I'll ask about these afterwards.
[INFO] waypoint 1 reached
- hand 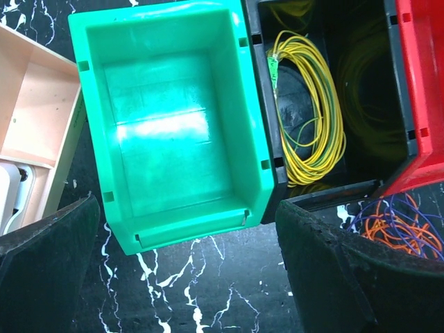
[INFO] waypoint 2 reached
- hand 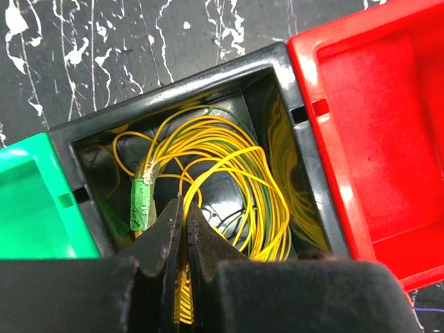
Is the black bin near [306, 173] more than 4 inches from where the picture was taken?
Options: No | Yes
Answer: Yes
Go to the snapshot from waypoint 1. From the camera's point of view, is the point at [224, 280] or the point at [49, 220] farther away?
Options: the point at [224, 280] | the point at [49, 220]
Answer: the point at [224, 280]
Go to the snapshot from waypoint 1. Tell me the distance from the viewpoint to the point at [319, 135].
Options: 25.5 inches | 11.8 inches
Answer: 11.8 inches
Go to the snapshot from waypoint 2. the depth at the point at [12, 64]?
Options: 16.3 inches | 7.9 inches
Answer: 7.9 inches
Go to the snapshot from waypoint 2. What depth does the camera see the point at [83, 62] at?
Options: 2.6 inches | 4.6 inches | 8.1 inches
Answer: 8.1 inches
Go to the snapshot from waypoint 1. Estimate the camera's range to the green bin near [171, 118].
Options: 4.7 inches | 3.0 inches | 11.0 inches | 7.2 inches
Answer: 11.0 inches
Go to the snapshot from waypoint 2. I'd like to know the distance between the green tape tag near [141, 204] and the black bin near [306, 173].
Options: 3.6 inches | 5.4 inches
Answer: 3.6 inches
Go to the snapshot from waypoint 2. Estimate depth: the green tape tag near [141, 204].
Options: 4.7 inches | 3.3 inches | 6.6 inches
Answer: 6.6 inches
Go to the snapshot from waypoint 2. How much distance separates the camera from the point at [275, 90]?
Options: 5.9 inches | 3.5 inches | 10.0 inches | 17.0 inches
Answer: 5.9 inches
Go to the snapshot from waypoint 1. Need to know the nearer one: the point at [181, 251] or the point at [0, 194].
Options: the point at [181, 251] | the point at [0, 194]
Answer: the point at [0, 194]
